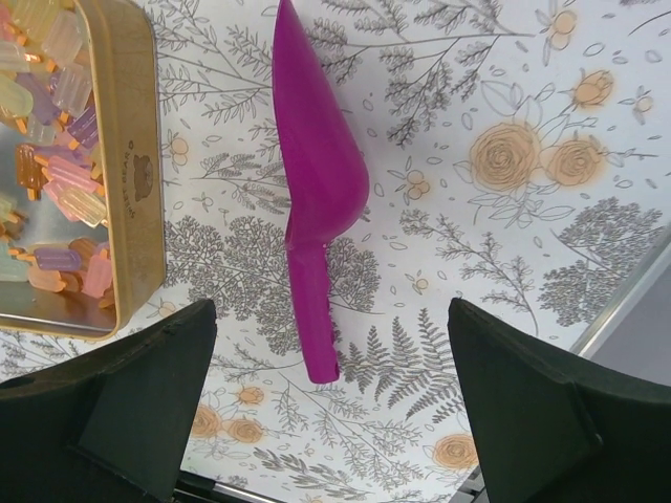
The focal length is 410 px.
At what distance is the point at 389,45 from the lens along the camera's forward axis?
21.7 cm

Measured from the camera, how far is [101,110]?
0.18 metres

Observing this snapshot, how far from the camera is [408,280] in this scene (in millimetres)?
273

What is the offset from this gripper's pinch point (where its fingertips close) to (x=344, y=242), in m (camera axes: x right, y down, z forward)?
(0.007, -0.028, 0.115)

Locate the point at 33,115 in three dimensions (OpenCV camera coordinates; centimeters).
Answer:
(-16.9, -7.8, 22.7)

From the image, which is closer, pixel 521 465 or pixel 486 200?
pixel 521 465

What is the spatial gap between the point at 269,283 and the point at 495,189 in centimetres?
15.6

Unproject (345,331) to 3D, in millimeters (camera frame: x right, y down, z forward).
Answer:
(7, 54, 293)

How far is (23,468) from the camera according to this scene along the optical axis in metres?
0.06

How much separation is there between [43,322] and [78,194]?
3.17 inches

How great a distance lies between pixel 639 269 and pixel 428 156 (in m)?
0.16

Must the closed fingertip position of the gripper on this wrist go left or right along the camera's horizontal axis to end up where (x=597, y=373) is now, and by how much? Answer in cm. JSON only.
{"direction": "right", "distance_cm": 5.4}

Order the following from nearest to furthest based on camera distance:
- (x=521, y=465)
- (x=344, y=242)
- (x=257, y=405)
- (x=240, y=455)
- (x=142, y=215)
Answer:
(x=521, y=465), (x=142, y=215), (x=344, y=242), (x=257, y=405), (x=240, y=455)

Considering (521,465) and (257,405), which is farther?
(257,405)

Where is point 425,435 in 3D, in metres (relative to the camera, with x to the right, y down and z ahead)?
(0.072, 0.144, 0.329)

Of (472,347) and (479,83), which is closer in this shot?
(472,347)

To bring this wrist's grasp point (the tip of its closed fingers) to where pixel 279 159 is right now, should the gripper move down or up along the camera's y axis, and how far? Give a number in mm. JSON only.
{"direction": "up", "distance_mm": 77}

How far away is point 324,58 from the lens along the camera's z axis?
0.22 m

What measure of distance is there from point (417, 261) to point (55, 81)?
229 millimetres

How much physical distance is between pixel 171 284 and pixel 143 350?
0.20 metres

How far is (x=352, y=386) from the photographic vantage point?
1.026 ft

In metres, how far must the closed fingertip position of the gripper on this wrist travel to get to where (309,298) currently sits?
0.10

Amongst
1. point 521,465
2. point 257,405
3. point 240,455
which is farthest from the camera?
point 240,455

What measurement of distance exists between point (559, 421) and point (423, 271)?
19.7cm

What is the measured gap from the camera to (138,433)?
91mm

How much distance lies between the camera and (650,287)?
10.50 inches

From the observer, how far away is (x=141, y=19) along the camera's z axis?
0.691 ft
